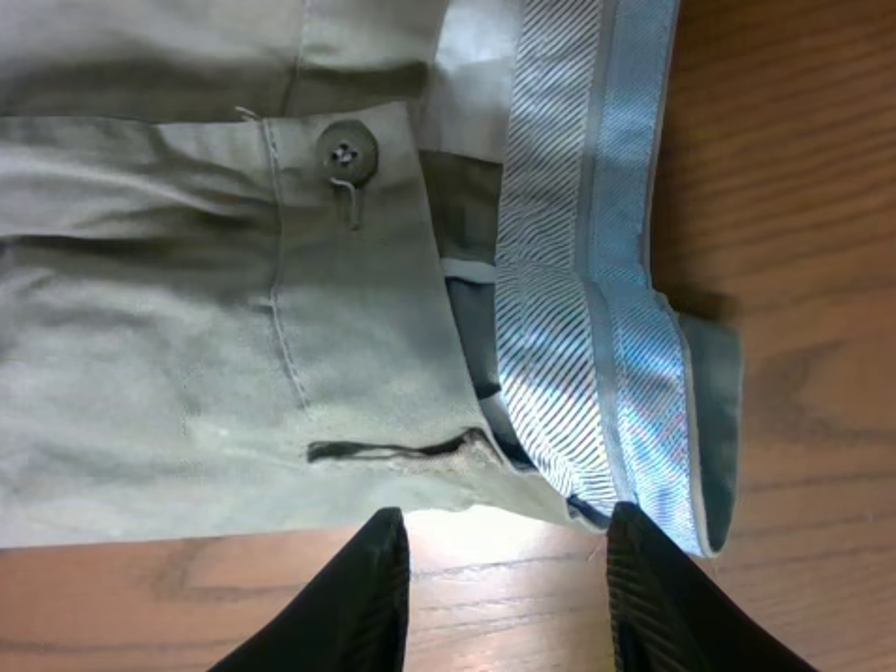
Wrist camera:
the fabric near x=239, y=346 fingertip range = 120 mm
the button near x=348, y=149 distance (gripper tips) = 121 mm
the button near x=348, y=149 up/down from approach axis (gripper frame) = up 47 mm
